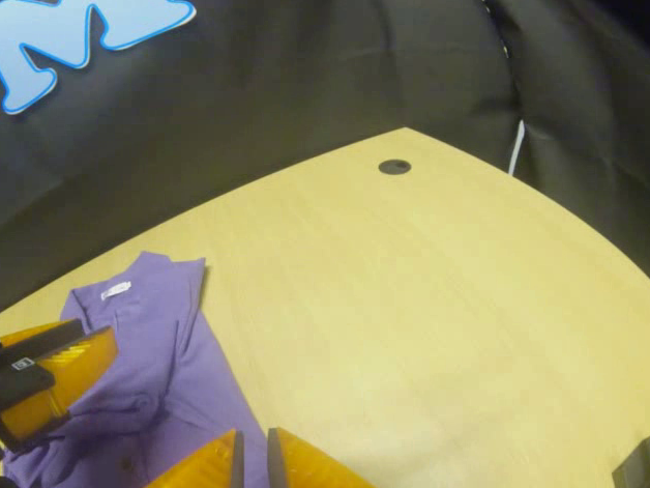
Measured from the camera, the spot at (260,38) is 45.5 centimetres away.
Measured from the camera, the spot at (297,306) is 35.2 centimetres away.
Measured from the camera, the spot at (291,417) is 23.7 centimetres away.
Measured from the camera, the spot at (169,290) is 39.2 centimetres away.
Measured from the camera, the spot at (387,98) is 62.3 centimetres away.
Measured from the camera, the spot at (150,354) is 28.2 centimetres away.
